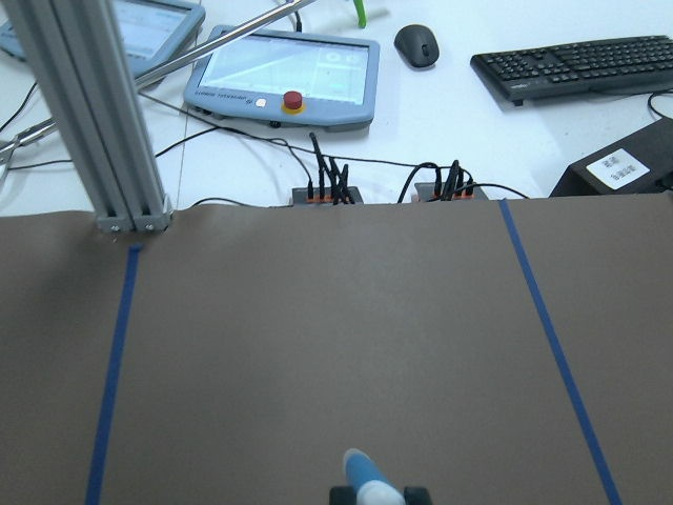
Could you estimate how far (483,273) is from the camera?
50.2 cm

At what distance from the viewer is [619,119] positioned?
841 mm

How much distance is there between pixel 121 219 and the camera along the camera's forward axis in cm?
47.5

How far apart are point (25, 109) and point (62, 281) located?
0.444m

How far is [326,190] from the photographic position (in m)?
0.661

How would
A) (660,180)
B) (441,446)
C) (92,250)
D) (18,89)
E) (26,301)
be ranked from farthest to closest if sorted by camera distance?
(18,89) > (660,180) > (92,250) > (26,301) > (441,446)

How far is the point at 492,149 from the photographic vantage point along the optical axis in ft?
2.530

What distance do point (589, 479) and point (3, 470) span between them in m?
0.454

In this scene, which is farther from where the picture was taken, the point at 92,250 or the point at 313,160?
the point at 313,160

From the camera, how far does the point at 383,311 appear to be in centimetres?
46.6

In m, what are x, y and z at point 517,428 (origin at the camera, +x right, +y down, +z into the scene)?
(0.153, 0.150, 0.409)

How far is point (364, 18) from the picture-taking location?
93.6 centimetres

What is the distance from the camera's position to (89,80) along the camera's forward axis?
0.357 m

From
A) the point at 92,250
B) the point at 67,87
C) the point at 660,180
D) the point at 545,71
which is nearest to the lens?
the point at 67,87

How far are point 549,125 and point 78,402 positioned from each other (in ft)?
2.566

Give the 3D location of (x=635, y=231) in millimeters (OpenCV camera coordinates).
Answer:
(340, -21, 551)

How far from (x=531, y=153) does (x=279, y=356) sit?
0.558 m

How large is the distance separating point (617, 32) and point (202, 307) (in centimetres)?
103.9

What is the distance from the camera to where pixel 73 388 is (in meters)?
0.402

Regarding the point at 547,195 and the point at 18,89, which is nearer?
the point at 547,195

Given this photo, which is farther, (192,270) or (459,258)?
(459,258)

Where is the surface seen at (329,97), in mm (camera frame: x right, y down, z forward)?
(-11, -243, 770)

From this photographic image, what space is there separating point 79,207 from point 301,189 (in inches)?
11.68
